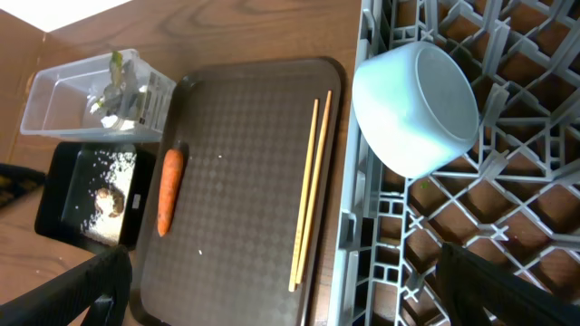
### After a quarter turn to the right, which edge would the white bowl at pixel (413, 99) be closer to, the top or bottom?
bottom

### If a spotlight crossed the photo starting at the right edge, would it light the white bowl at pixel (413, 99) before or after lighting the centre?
before

